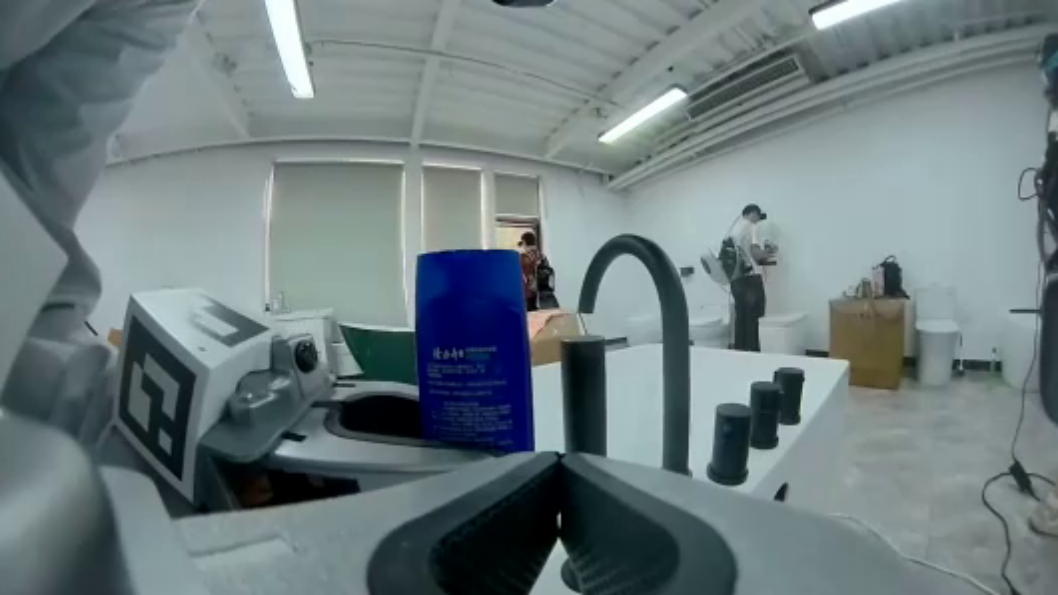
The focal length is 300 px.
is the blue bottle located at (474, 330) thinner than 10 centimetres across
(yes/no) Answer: yes
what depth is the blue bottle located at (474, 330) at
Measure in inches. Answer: Maybe 5.2 inches.
